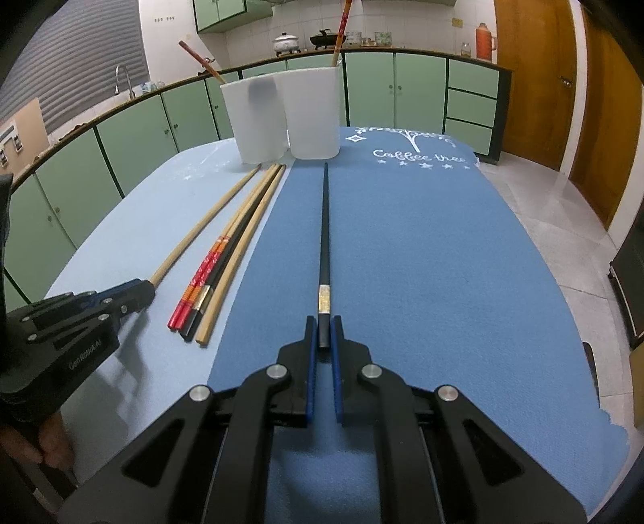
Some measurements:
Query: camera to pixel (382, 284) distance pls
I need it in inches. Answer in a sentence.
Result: I'd say 6.1 inches.
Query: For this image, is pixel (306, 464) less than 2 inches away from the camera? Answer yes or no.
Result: No
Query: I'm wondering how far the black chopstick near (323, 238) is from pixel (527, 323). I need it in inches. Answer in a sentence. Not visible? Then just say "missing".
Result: It's about 6.3 inches.
